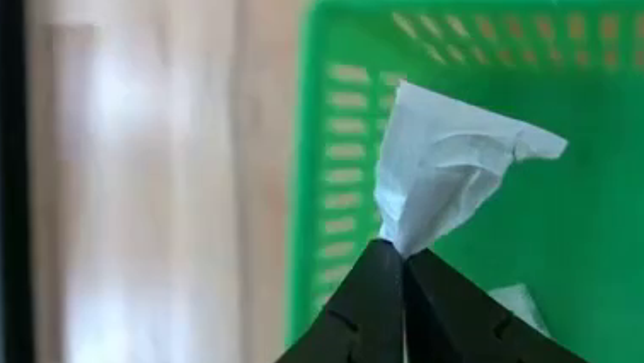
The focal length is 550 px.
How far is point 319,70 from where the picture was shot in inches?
5.48

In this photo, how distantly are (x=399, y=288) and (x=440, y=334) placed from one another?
0.037ft

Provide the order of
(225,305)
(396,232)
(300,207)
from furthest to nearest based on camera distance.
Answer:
(225,305) → (300,207) → (396,232)

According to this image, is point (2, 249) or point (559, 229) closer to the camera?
point (559, 229)

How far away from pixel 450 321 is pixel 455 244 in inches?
4.33

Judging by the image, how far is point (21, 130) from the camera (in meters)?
0.285

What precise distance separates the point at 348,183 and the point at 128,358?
17.3 cm

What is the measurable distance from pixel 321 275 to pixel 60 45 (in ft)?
0.633

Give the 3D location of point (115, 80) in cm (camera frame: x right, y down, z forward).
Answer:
(-9.3, -4.5, 25.4)

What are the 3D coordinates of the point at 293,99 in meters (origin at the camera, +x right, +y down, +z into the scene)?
(-0.010, -0.031, 0.209)

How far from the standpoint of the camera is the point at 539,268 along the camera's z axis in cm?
16.8

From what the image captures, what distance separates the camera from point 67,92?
0.271m

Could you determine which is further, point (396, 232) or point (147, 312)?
point (147, 312)

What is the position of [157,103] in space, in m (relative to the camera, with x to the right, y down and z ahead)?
(-0.071, -0.034, 0.243)

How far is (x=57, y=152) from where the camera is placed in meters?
0.279

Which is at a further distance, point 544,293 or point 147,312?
point 147,312

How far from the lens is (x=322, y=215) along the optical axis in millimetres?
150

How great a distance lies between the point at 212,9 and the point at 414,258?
16.2 centimetres

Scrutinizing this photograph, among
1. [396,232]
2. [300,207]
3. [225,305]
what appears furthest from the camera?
[225,305]

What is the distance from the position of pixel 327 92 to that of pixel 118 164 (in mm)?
150

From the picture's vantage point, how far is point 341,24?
13.9 centimetres

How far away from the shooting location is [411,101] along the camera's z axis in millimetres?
97

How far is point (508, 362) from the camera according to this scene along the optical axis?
6.2cm
